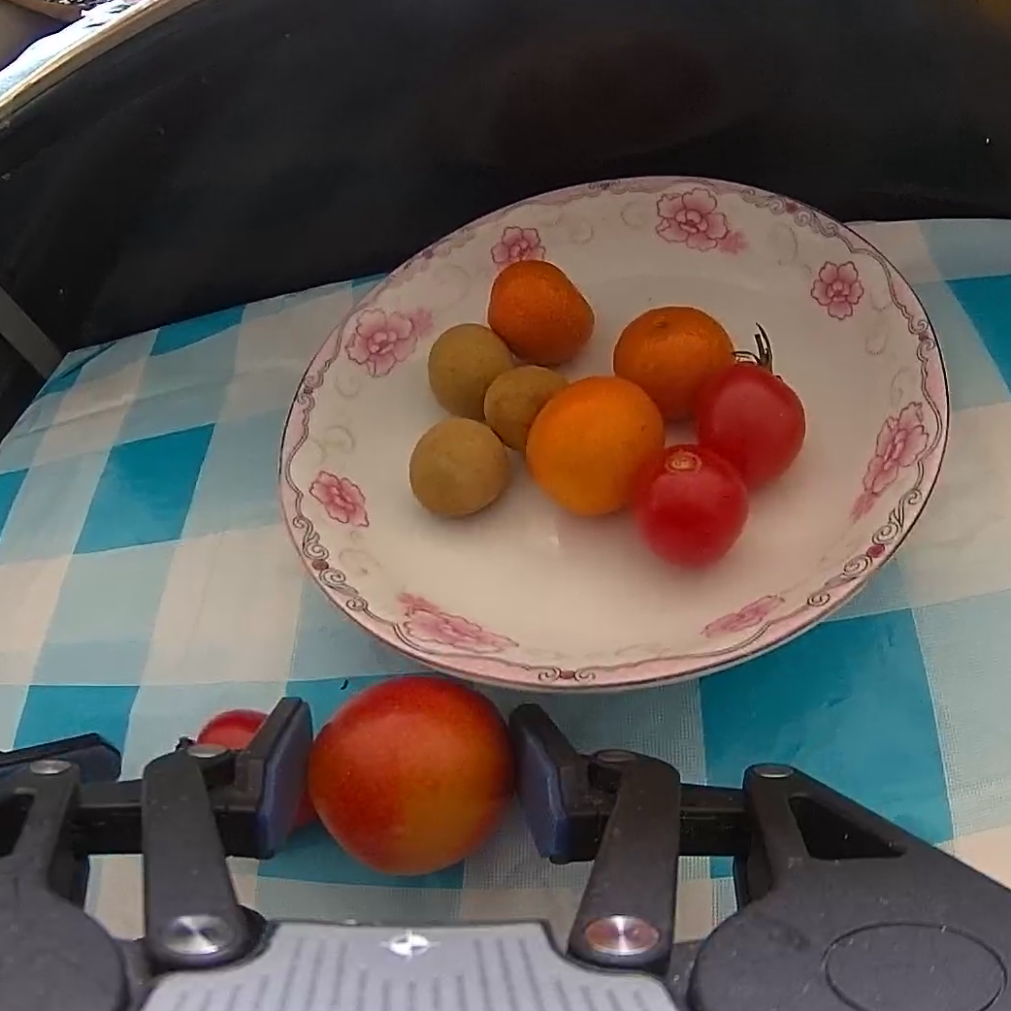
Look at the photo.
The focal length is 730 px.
For the log: distance between the bigger orange-red tomato at pixel x=409, y=772 and the floral white plate at pixel x=499, y=576? Answer: 3.0 in.
Is the width of the bigger orange-red tomato above 0.89 in? (yes/no) Answer: Yes.
In terms of distance to the camera, which is greater: the floral white plate or the bigger orange-red tomato? Answer: The floral white plate.
